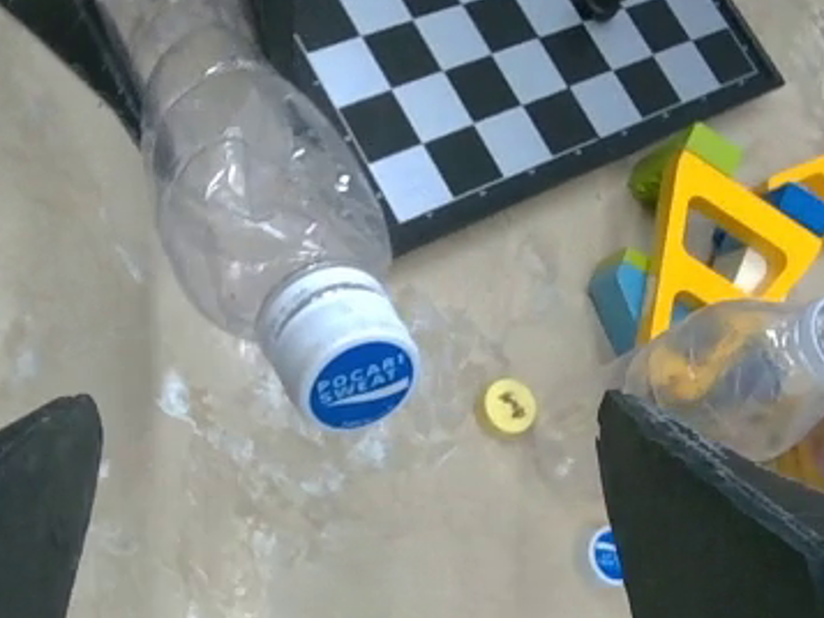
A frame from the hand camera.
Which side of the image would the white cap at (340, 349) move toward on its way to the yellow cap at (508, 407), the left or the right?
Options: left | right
right
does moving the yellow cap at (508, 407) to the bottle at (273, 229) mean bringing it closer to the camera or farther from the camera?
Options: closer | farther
closer
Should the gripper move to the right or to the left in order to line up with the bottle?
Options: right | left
left
